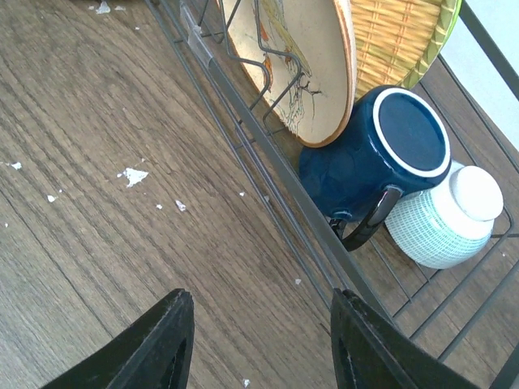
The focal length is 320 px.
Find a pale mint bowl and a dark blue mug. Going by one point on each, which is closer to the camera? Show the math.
Pale mint bowl: at (446, 215), depth ≈ 26.0 cm
Dark blue mug: at (369, 154), depth ≈ 20.9 cm
Depths: 20.9 < 26.0
Closer to the camera: dark blue mug
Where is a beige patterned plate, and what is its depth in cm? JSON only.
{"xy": [304, 65], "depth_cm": 22.0}
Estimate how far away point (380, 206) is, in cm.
21.2
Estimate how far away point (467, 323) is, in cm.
27.8
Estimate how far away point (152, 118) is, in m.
0.268
